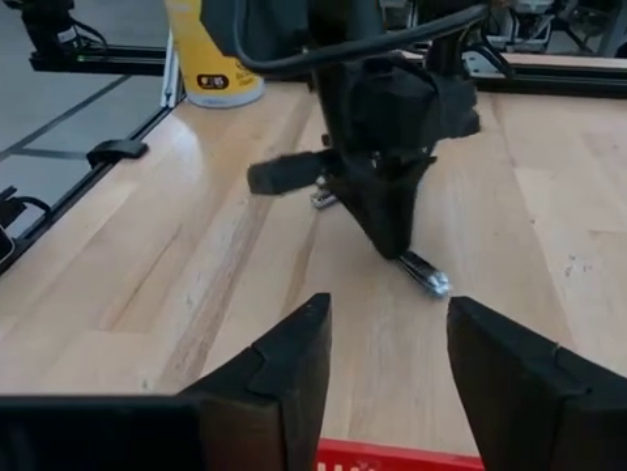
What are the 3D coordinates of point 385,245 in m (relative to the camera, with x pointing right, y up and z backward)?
(0.055, -0.007, -0.316)

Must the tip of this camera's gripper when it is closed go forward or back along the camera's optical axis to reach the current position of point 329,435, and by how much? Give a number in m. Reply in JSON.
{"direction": "forward", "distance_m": 0.119}

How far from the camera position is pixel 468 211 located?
375mm

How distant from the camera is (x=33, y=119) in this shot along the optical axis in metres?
2.545

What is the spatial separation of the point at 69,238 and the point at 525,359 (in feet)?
1.268

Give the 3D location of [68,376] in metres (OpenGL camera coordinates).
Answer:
(-0.148, -0.085, -0.266)

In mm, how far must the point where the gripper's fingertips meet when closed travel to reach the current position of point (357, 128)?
178

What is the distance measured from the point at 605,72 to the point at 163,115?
2.044 feet

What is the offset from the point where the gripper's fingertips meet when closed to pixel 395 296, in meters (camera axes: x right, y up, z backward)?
(0.040, -0.025, -0.193)

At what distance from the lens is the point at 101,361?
0.273 m

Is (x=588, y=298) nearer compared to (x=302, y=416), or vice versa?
(x=302, y=416)

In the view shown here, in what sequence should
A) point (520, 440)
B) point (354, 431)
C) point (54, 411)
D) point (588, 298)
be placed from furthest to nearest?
point (588, 298), point (354, 431), point (520, 440), point (54, 411)

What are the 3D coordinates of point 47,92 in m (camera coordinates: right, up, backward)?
(-1.714, 0.927, -2.852)

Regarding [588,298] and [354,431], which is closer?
[354,431]

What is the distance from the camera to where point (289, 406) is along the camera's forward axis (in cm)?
6.2

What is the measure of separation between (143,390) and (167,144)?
0.312 metres

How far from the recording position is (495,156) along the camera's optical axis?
0.449 meters

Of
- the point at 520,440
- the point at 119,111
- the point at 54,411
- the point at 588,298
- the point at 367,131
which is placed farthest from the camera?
the point at 119,111

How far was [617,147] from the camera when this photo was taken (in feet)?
1.491

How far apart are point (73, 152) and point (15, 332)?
224.0 centimetres

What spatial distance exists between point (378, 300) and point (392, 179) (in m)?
0.086

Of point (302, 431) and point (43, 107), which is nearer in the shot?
point (302, 431)

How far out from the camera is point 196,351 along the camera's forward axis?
275 millimetres

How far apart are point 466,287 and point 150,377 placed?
0.221 m

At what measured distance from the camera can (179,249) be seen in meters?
0.353

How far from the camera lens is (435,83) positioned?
242 millimetres

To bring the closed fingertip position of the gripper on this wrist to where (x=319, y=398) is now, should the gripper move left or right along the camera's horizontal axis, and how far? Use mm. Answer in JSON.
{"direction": "left", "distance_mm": 18}
